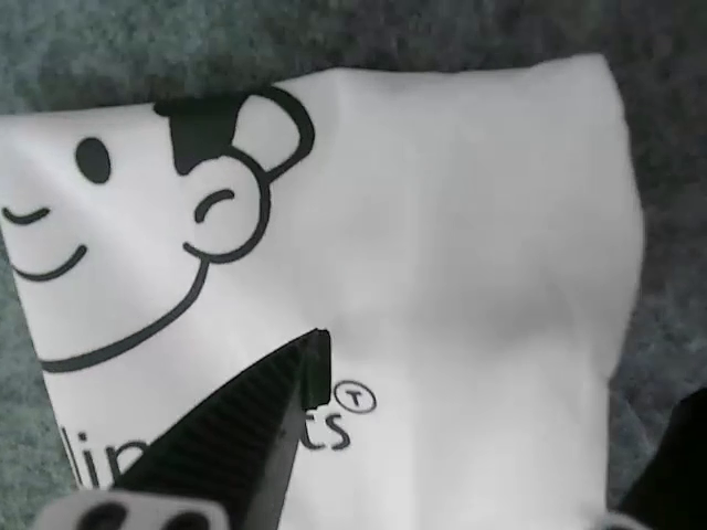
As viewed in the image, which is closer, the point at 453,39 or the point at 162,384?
the point at 453,39

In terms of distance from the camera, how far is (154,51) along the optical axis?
129mm

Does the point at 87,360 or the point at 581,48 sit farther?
the point at 87,360

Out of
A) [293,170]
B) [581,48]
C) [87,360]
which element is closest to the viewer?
[581,48]

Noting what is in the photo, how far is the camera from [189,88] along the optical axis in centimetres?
13.2

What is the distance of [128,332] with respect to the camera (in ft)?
0.541

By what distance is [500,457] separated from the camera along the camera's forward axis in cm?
16.6

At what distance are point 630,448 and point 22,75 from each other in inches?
8.25

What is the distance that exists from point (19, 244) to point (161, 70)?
0.076 m

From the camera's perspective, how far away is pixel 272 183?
0.147 m

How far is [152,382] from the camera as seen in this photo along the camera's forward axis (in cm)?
16.9

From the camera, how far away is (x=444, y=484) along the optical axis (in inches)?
6.72

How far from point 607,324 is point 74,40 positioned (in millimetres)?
170

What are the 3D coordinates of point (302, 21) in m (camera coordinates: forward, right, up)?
(0.123, -0.015, 0.060)

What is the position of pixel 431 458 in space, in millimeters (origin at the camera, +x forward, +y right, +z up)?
(168, 22, -65)

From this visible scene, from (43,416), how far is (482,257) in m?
0.160

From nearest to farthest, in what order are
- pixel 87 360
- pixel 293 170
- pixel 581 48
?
pixel 581 48 → pixel 293 170 → pixel 87 360

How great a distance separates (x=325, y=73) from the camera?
12.7cm

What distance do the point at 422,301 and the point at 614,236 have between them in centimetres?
5.8

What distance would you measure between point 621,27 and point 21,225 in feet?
0.579

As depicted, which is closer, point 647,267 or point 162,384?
point 647,267

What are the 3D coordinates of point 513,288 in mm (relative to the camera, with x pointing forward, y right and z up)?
(150, 45, -7)

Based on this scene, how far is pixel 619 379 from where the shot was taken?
0.152 metres
